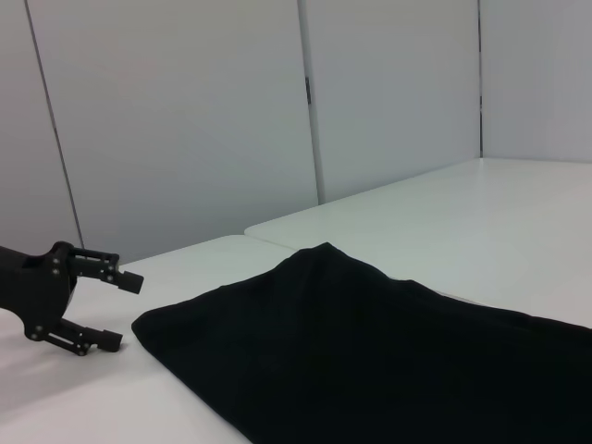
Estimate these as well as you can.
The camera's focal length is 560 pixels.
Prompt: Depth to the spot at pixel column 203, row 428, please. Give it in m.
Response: 0.376 m

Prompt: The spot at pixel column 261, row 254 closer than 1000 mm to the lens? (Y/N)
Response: Y

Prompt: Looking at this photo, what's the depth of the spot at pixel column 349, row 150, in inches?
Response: 38.5 in

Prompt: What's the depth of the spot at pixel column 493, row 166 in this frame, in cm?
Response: 104.7 cm

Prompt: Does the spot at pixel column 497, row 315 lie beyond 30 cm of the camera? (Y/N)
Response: Y

